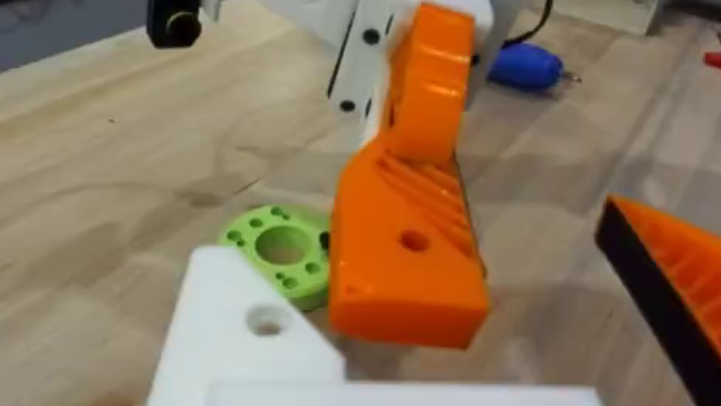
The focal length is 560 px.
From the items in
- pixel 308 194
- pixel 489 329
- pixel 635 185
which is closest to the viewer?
pixel 489 329

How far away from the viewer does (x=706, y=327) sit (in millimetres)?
126

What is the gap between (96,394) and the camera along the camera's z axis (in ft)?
1.004

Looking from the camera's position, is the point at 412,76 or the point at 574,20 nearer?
the point at 412,76

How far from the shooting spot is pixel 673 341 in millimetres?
137

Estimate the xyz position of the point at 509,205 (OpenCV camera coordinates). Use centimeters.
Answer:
(12.2, 0.2, 46.5)

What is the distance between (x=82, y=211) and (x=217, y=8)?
0.655ft

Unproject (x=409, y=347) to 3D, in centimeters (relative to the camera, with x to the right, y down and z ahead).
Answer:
(3.0, 8.8, 34.8)

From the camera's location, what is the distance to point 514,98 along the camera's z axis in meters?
0.608

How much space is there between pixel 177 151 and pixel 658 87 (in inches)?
21.19

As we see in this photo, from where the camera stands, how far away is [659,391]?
1.121 feet

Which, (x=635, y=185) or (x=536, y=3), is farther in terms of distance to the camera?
(x=536, y=3)

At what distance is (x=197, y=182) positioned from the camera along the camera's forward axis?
0.453m

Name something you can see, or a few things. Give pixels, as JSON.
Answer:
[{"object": "holder", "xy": [246, 352]}]

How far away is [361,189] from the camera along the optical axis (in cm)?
16.4

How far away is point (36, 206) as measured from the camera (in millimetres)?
415

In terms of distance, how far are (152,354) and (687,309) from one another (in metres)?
0.285

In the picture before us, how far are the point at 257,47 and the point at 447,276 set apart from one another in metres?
0.572
